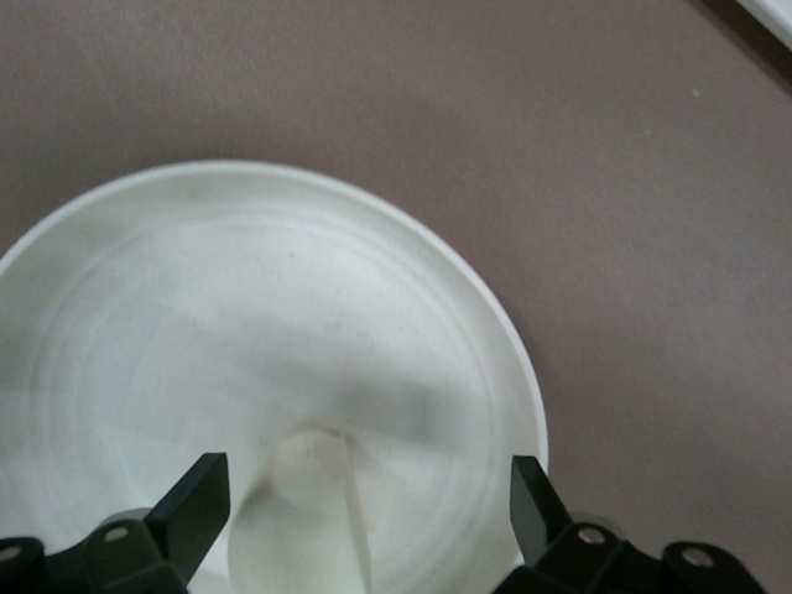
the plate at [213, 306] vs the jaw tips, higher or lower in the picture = higher
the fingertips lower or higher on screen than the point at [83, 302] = lower
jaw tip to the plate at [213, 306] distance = 82 mm
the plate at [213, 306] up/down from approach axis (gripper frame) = 60 mm up
